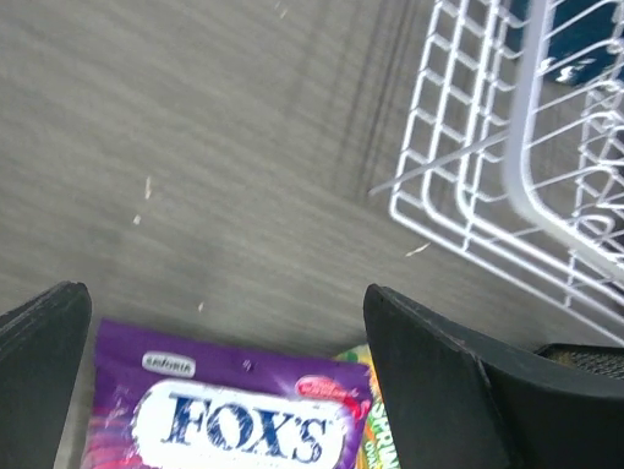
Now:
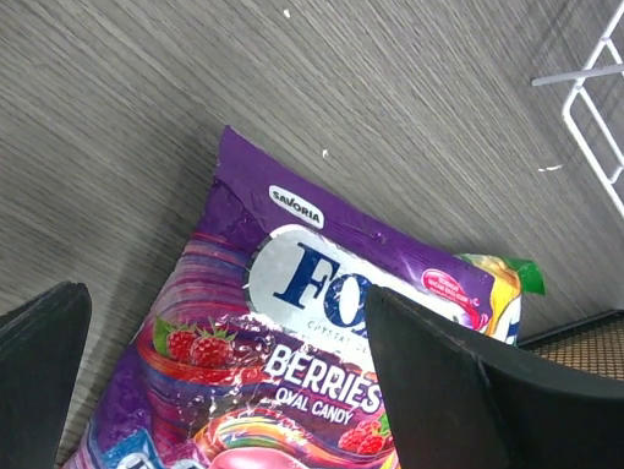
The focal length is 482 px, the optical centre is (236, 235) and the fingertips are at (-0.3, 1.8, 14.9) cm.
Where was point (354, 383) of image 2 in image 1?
out of view
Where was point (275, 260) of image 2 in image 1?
[153, 414]
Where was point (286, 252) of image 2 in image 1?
[161, 406]
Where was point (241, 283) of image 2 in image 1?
[131, 440]
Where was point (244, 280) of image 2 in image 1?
[132, 438]
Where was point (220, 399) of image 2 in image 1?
out of view
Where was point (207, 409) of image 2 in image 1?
out of view
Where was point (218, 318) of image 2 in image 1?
out of view
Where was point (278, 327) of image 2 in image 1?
[172, 466]
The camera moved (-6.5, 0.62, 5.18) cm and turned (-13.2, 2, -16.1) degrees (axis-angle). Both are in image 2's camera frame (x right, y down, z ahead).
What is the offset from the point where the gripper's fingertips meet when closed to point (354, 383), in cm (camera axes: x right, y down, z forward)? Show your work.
Same point in image 1: out of view, so can't triangulate
Estimated depth ≈ 17.3 cm
Right of the camera = (x - centre x) × depth / focal length = (354 - 236) × 17.3 / 482 = 4.2 cm
Down from the camera = (y - centre y) × depth / focal length = (383 - 235) × 17.3 / 482 = 5.3 cm
Offset = (right, down, depth) - fingertips = (4.2, 5.3, 17.3) - (-0.3, 1.8, 14.9) = (4.5, 3.5, 2.4) cm
Would closing now pinch that exact spot? no
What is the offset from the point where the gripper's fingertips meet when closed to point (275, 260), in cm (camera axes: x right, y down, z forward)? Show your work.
Same point in image 1: (153, 414)
Lens distortion: small
Corrected for the turn = (153, 414) rotated by (13.2, -2, 16.1) degrees = (111, 267)
Shift in x = 111 - 275 = -164 px
Pixels from centre = 111 - 236 = -125 px
Depth = (focal length × move right - pixels from centre × move ahead) / shift = (482 × (-6.5) - (-125) × 5.18) / (-164) = (-3133 - (-647.5)) / (-164) = -2485.5 / (-164) = 15.2 cm
Right of the camera = (x - centre x) × depth / focal length = (275 - 236) × 15.2 / 482 = 1.2 cm
Down from the camera = (y - centre y) × depth / focal length = (260 - 235) × 15.2 / 482 = 0.8 cm
Offset = (right, down, depth) - fingertips = (1.2, 0.8, 15.2) - (-0.3, 1.8, 14.9) = (1.5, -1.0, 0.3) cm
Would closing now pinch that exact spot? maybe
